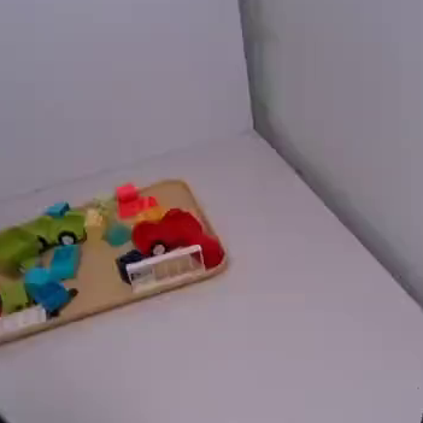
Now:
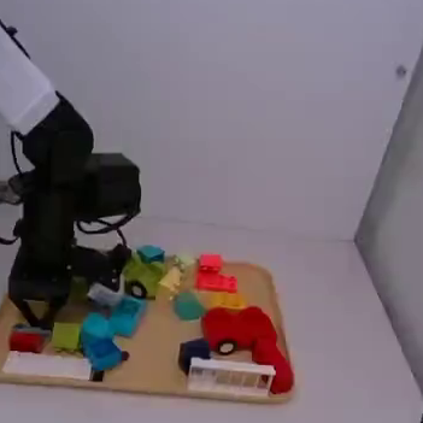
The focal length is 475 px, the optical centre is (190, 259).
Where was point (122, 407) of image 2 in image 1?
[83, 330]
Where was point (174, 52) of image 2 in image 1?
[13, 19]
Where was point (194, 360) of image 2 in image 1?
[129, 266]
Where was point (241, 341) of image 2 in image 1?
[169, 239]
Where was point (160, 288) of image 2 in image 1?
[88, 229]
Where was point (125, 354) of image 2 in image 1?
[74, 291]
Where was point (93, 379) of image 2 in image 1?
[49, 318]
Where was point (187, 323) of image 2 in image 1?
[121, 247]
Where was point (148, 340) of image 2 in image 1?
[90, 272]
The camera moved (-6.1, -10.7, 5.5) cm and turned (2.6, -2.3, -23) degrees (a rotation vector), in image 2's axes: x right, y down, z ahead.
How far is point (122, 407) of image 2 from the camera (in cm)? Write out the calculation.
In image 1: (83, 330)
Lens distortion: small
Corrected for the turn = (83, 330) rotated by (-2.6, 2.3, 23) degrees = (78, 307)
Parallax in y = 307 - 407 = -100 px
Pixels from centre = 307 - 259 = 48 px
Depth = (focal length * move down - pixels from centre * move ahead) / parallax = (475 * (-10.7) - 48 * 5.5) / (-100) = (-5082.5 - 264) / (-100) = -5346.5 / (-100) = 53.5 cm
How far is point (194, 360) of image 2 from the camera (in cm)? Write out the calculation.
In image 1: (129, 266)
Lens distortion: small
Corrected for the turn = (129, 266) rotated by (-2.6, 2.3, 23) degrees = (146, 266)
Parallax in y = 266 - 360 = -94 px
Pixels from centre = 266 - 259 = 7 px
Depth = (focal length * move down - pixels from centre * move ahead) / parallax = (475 * (-10.7) - 7 * 5.5) / (-94) = (-5082.5 - 38.5) / (-94) = -5121 / (-94) = 54.5 cm
